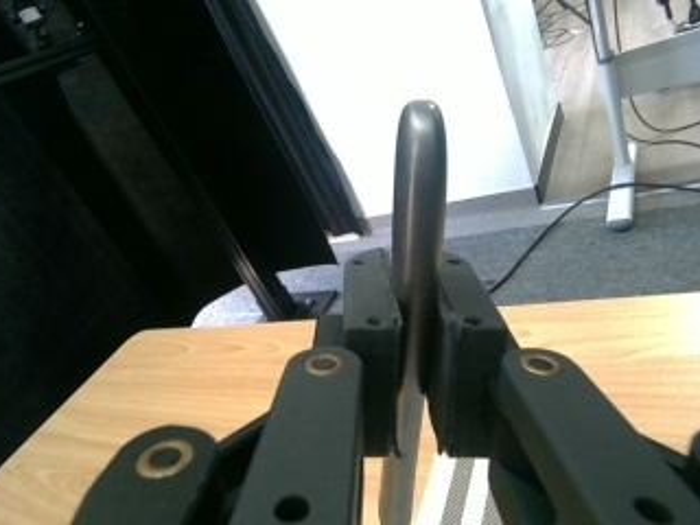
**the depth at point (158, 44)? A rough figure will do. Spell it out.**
four feet

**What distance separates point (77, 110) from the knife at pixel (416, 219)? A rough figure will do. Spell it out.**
five feet

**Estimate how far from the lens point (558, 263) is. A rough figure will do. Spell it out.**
four feet

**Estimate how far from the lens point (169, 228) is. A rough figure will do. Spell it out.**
five feet

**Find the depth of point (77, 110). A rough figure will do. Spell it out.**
four feet

